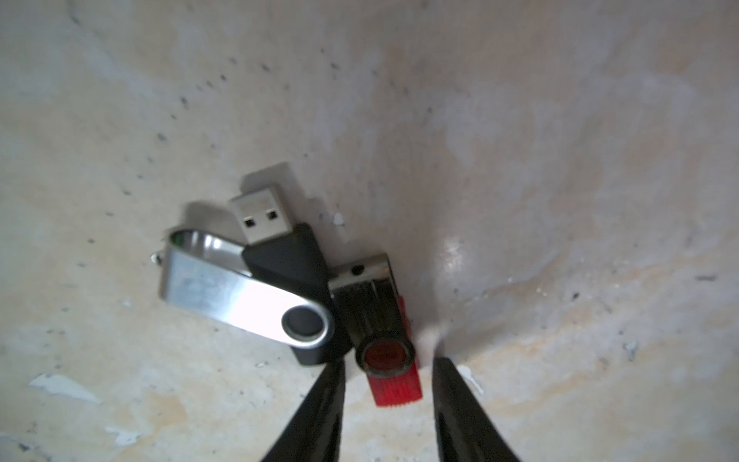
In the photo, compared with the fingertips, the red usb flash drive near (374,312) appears higher.
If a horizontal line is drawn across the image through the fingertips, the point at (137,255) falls above it.
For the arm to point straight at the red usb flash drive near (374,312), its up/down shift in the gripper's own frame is 3.5 cm up.
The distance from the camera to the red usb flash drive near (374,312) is 7.4 cm.
